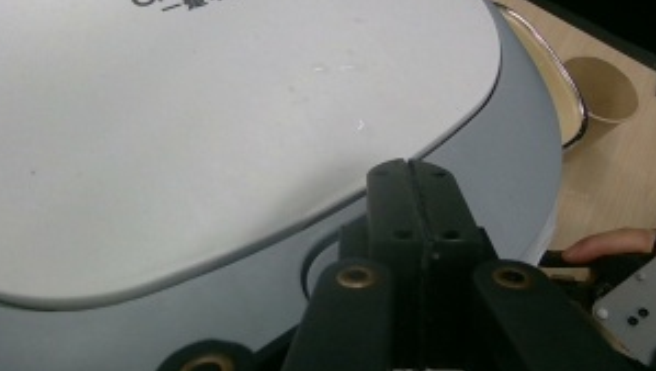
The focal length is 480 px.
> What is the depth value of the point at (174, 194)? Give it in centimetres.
The camera is 9.3 cm from the point at (174, 194).
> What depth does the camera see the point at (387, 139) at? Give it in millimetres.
It's about 105 mm away.
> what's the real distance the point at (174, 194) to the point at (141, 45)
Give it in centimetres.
About 4.3 cm, straight-line.
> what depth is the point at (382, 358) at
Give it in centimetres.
I'd say 5.7 cm.
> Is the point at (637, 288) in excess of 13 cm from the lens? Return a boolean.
true
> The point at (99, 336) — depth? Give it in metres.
I'd say 0.078 m.
